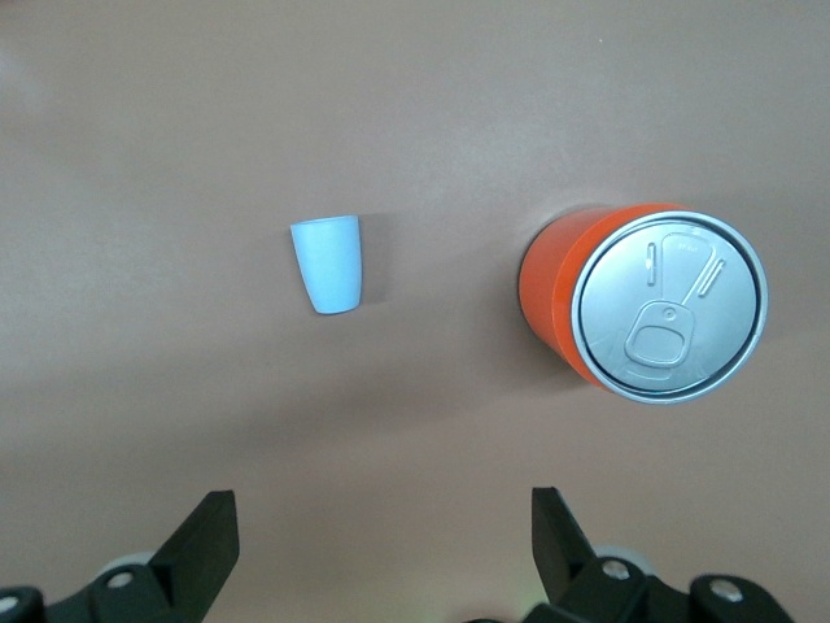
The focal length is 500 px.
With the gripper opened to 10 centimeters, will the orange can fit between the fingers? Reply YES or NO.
NO
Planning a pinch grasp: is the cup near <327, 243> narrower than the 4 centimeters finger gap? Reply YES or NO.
NO
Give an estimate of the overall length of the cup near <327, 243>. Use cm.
11.0
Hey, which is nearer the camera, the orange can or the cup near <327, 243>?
orange can
